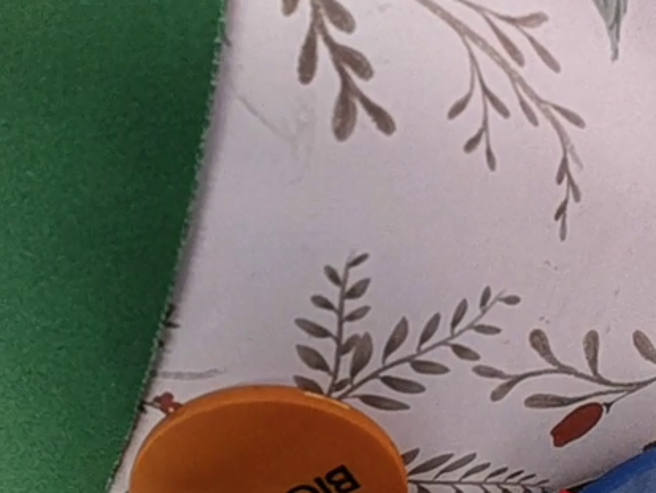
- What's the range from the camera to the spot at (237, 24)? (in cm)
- 6 centimetres
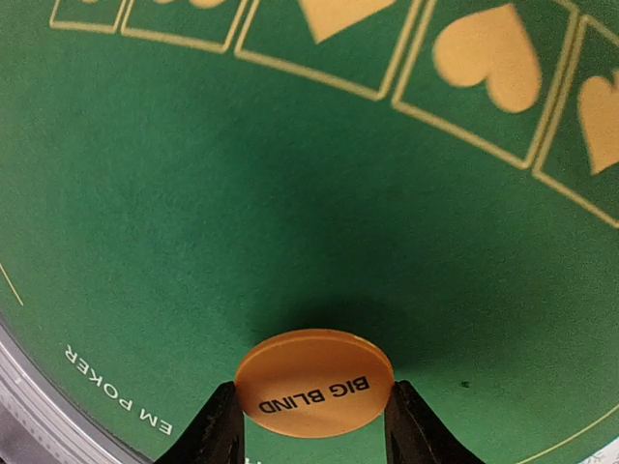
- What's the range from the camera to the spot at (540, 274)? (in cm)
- 9 centimetres
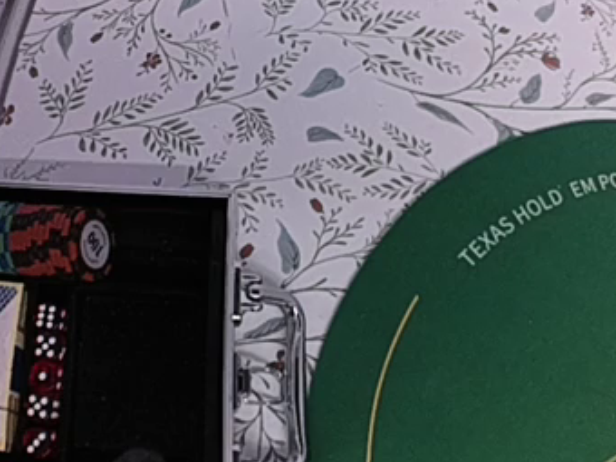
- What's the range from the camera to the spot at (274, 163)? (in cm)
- 38 centimetres
